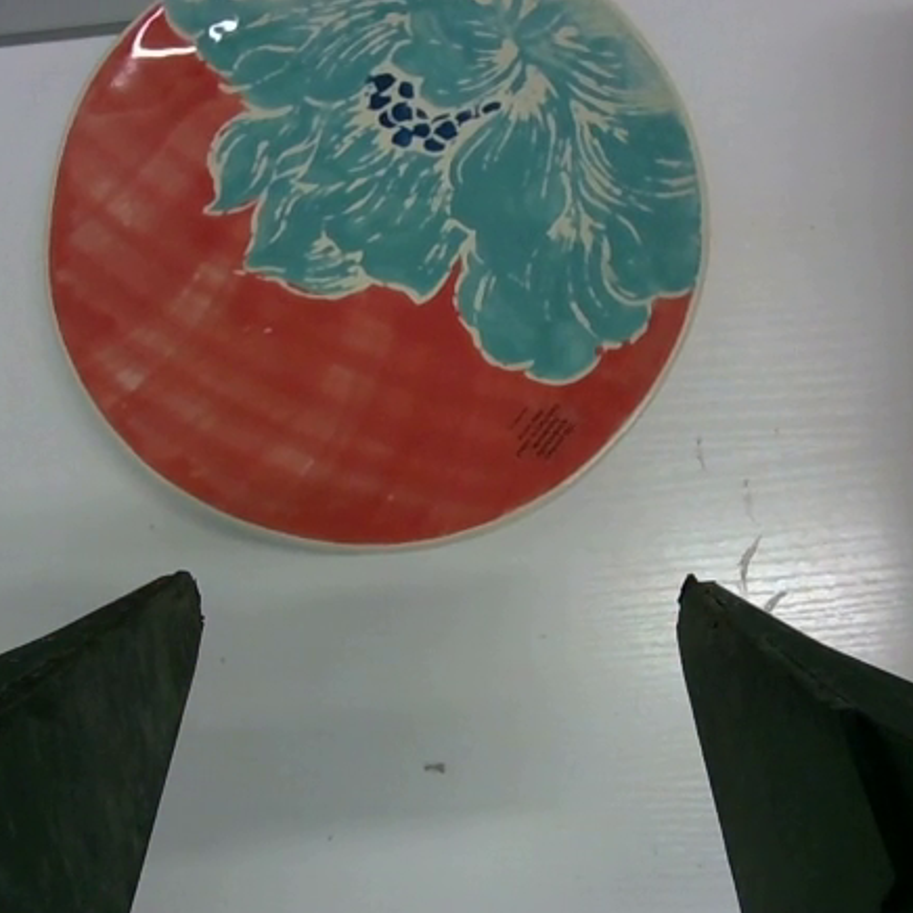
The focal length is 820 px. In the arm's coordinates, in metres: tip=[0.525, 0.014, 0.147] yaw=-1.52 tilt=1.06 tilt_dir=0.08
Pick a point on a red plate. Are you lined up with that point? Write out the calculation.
Red plate: at (319, 394)
Spot straight below the gripper: (475, 625)
Offset right in the image ≈ -0.050 m
Offset up in the image ≈ 0.076 m
Image right, in the arm's axes = (cos(yaw), sin(yaw)) = (cos(-1.52), sin(-1.52)) = (0.051, -0.999)
Image up, in the arm's axes = (-sin(yaw), cos(yaw)) = (0.999, 0.051)
Move = offset right × image right + offset up × image up = -0.050 × (0.051, -0.999) + 0.076 × (0.999, 0.051) = (0.073, 0.054) m
New position = tip + move = (0.525, 0.014) + (0.073, 0.054) = (0.598, 0.068) m
Distance to move = √(0.073² + 0.054²) = 0.091 m
Lined up (within 0.02 m)? 0.091 ≥ 0.02, so no
